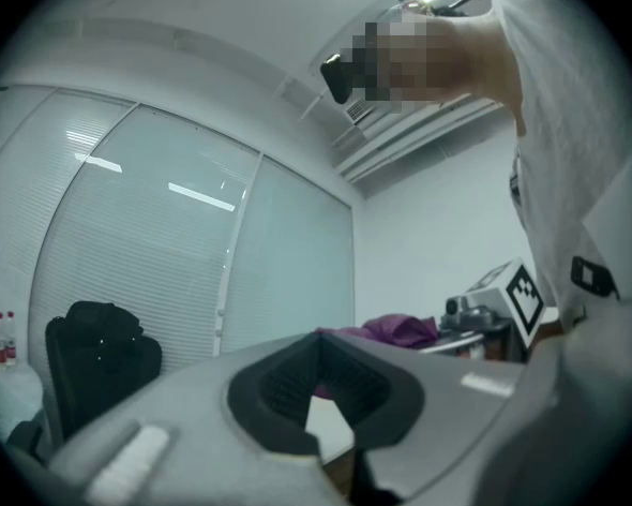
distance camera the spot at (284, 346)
Maybe 0.3 ft.
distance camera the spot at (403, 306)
Maybe 4.0 ft.
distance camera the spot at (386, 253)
Maybe 5.0 ft.
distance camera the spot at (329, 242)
Maybe 4.7 ft.
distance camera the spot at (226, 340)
Maybe 2.5 ft.
